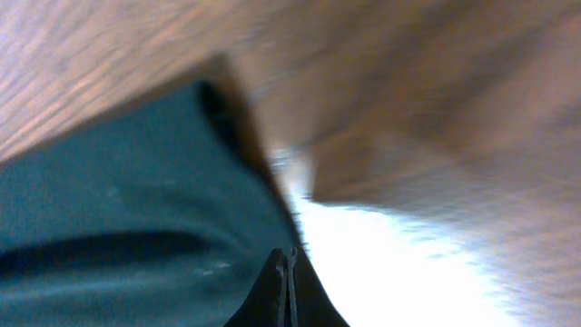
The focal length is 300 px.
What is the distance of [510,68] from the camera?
82 millimetres

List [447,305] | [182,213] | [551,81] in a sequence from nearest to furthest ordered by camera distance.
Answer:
[551,81] < [447,305] < [182,213]

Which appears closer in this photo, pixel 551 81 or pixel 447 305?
pixel 551 81

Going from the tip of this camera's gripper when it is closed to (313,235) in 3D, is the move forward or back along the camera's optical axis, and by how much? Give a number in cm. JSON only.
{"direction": "forward", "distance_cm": 2.3}

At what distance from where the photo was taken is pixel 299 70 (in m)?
0.102

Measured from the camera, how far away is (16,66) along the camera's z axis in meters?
0.151

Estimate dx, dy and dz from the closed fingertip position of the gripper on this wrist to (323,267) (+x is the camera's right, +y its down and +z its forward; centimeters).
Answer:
(1.5, 0.8, 2.6)

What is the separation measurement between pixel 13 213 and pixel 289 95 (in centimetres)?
19.1

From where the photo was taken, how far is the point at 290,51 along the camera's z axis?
0.332ft

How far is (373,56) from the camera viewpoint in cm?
9.3

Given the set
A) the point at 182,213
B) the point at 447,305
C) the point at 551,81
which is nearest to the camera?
the point at 551,81

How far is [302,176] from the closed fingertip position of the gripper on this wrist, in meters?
0.035

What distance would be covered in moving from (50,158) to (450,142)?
19.0 centimetres

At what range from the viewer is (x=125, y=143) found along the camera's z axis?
0.444 feet

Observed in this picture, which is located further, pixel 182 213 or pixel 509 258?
pixel 182 213

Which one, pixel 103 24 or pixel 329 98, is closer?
pixel 329 98

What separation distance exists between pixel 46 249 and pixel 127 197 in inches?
3.28

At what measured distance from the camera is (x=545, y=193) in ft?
0.285

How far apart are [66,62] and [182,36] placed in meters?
0.068

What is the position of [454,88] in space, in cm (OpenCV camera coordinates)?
(5.0, -2.2, 8.7)

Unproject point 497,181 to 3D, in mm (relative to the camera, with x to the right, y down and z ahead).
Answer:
(65, 6, 90)

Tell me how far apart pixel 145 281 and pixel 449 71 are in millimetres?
166

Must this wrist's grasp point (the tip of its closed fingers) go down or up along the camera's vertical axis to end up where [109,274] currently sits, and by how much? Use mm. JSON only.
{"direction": "down", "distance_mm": 28}

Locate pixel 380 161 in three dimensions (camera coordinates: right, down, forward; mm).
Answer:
(32, 0, 101)

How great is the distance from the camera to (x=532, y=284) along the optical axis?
0.312 feet

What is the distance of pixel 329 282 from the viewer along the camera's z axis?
0.399ft
